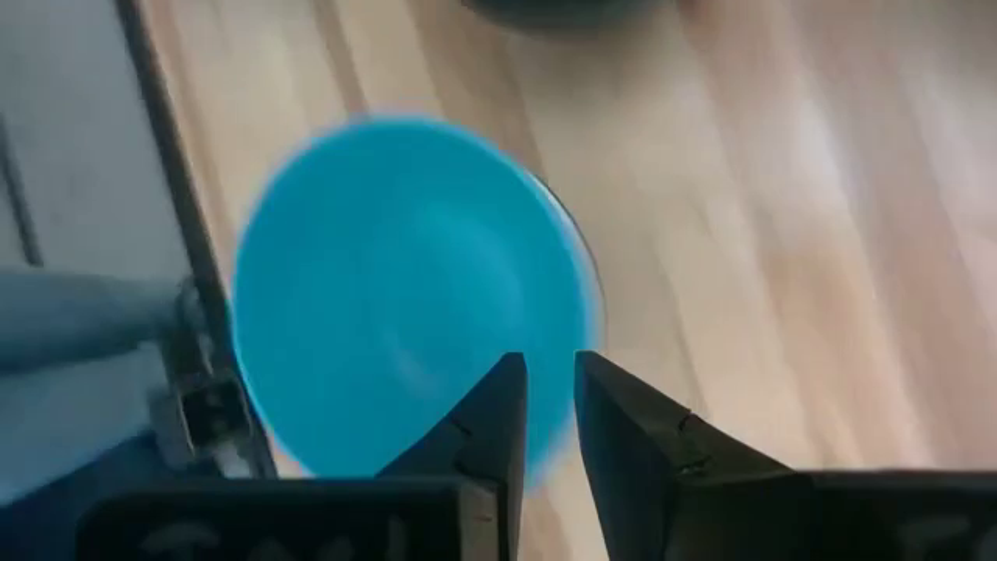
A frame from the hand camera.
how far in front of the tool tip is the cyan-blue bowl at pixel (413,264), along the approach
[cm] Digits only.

12.4

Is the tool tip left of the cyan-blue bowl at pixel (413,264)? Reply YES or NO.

NO

